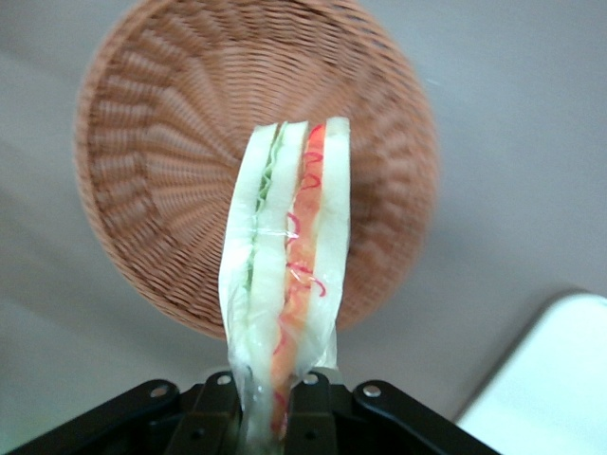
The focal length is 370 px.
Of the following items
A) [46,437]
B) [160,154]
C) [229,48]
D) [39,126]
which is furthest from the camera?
[39,126]

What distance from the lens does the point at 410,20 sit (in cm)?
28.5

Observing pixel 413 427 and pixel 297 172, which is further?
pixel 297 172

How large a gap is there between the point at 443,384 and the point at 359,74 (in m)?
0.306

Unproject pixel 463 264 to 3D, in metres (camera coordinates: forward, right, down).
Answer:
(0.333, 0.143, 0.030)

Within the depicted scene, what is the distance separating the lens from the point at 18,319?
440 mm

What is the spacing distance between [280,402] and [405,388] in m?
0.299

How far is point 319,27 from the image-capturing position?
10.20 inches

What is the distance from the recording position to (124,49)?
27.8cm

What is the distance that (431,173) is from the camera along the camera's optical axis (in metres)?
0.259

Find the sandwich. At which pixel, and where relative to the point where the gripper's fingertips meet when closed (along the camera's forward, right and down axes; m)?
[287, 283], offset (-0.021, 0.005, -0.032)

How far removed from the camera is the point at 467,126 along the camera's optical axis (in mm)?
300

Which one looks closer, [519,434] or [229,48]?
[229,48]

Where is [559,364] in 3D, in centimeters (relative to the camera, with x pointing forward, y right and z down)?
(34.5, 23.9, 12.5)

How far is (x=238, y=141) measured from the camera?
0.322 meters

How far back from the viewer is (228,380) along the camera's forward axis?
0.380 feet

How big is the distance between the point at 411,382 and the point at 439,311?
86 millimetres

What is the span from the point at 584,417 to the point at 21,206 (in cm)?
61.3
